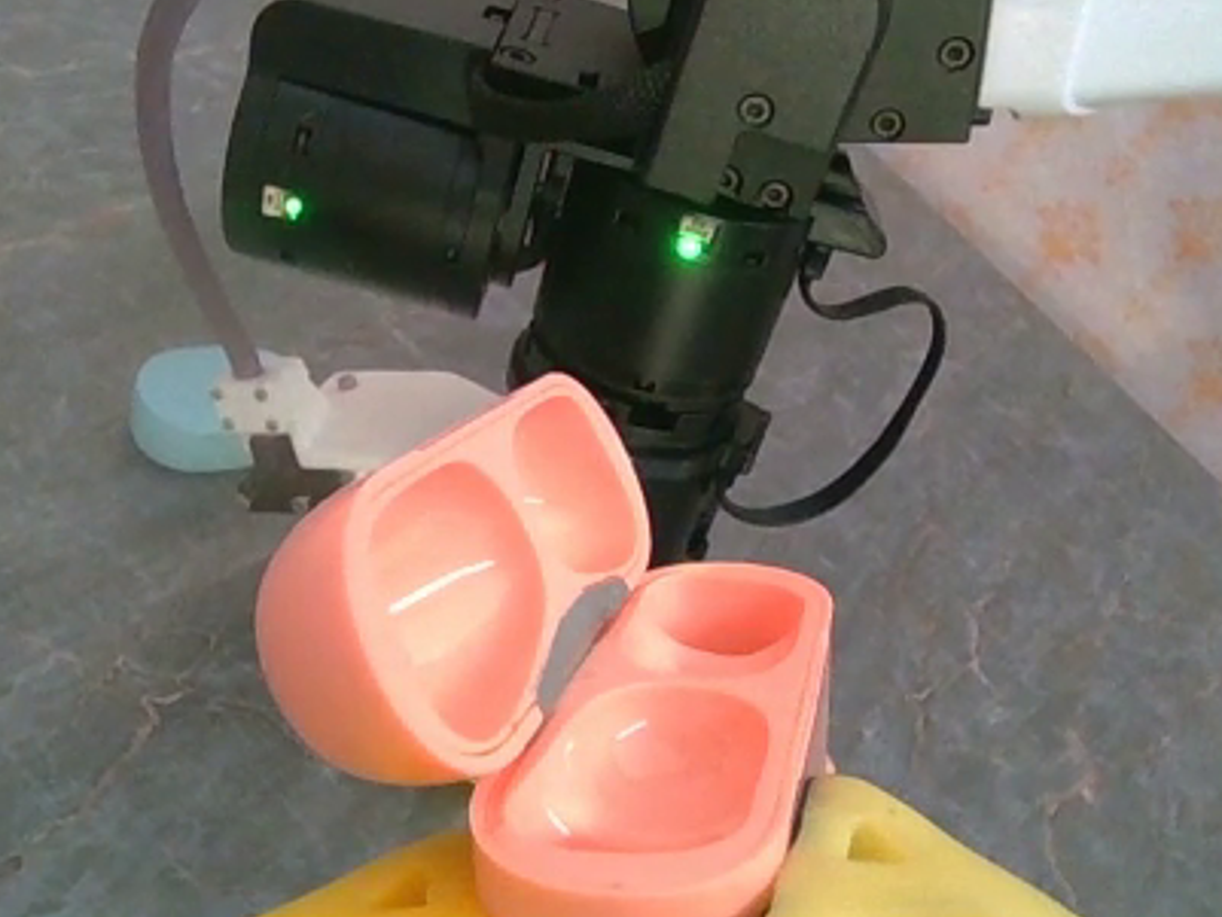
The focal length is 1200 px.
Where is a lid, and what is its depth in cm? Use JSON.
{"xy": [373, 686], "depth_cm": 7.2}
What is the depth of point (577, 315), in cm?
26.9
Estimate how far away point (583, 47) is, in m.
0.25
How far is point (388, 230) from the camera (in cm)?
25.5
